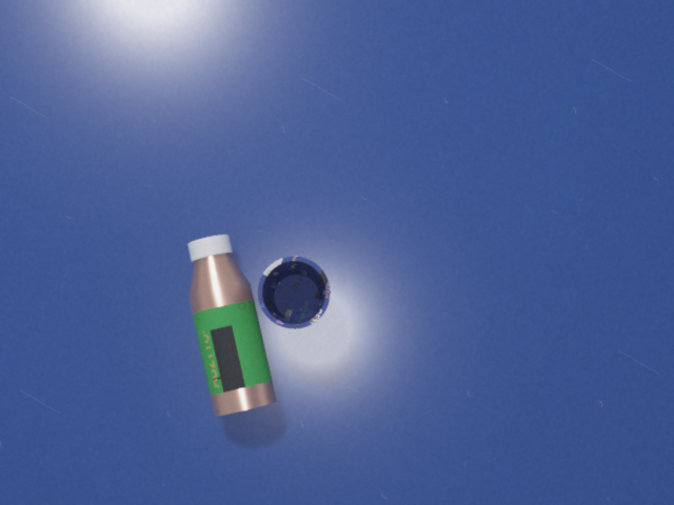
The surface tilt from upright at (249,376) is 66 deg.
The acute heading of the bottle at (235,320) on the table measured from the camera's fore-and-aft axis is 16 deg.
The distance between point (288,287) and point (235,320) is 5.6 cm.
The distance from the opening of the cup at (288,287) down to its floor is 5.9 cm.
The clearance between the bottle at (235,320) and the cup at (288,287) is 0.8 cm.
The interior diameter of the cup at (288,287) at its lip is 4.3 cm.
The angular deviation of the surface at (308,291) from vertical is 90 deg.
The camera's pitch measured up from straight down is 5 deg.
